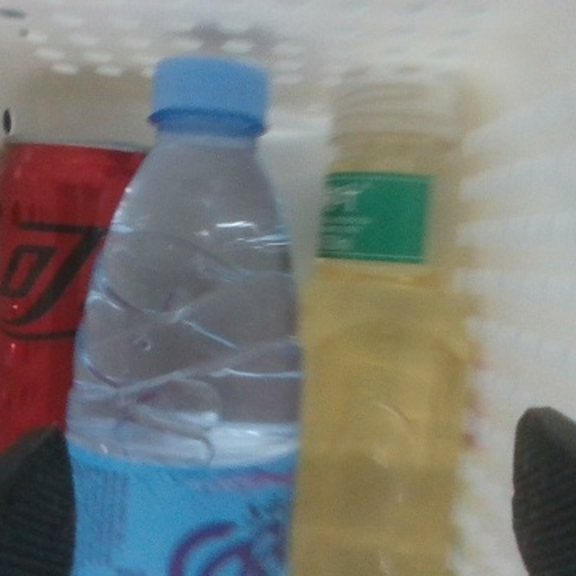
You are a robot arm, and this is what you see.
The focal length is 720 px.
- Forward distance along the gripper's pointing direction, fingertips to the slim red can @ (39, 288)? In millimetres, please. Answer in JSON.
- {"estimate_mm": 129}
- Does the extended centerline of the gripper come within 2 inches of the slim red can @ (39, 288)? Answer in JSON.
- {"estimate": false}
